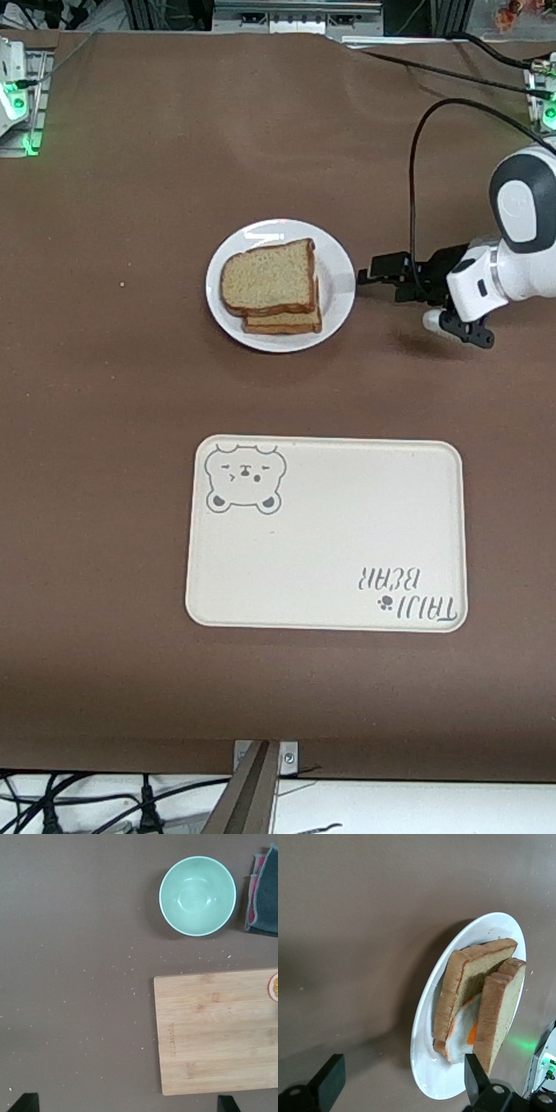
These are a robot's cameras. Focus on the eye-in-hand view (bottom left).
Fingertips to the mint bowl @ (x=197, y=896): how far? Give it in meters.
0.418 meters
